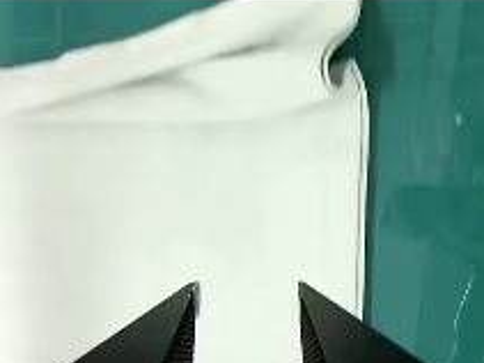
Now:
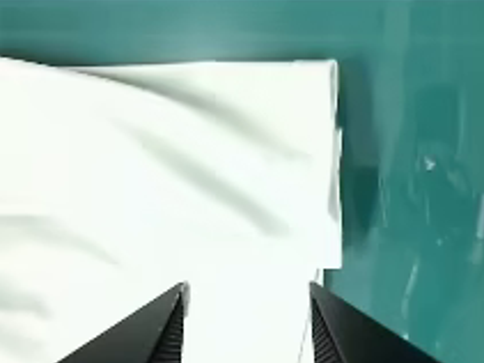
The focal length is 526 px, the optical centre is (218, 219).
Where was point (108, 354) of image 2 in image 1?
on the gripper
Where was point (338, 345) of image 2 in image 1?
on the gripper
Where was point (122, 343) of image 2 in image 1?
on the gripper
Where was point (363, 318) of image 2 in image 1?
on the gripper
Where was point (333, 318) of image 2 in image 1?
on the gripper
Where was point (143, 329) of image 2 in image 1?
on the gripper
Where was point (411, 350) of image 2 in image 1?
on the gripper
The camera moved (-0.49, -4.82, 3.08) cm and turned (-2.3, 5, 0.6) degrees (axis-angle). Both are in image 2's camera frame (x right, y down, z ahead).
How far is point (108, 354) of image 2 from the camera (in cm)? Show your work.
In image 1: it moves with the camera, so can't triangulate
Estimated depth ≈ 11.3 cm
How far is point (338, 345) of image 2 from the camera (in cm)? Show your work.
In image 1: it moves with the camera, so can't triangulate
Estimated depth ≈ 13.8 cm
